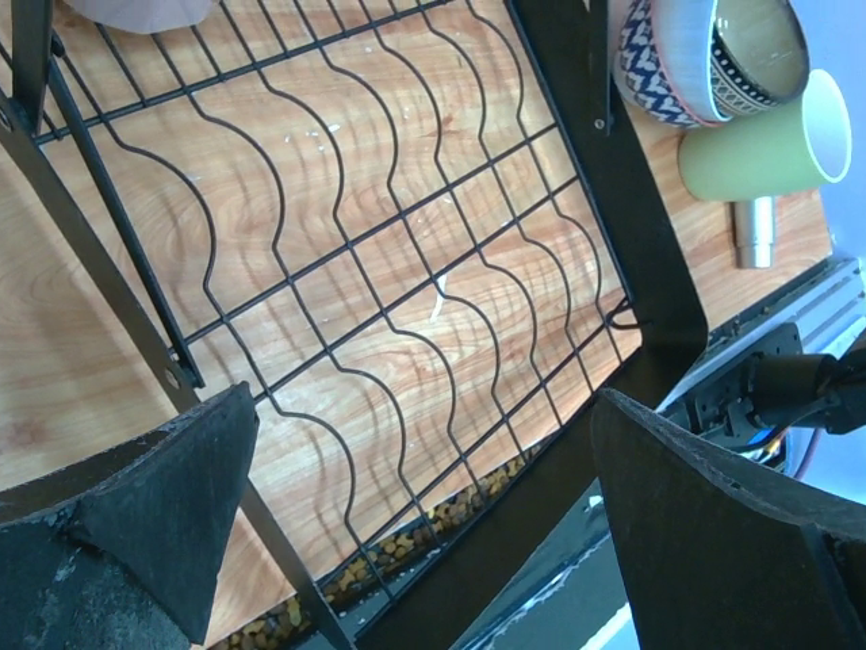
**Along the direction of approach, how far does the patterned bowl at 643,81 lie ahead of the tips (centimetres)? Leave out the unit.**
30.8

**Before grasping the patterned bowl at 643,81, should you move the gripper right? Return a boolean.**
true

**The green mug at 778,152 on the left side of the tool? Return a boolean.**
false

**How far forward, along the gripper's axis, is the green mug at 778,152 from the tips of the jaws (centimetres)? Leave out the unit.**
28.1

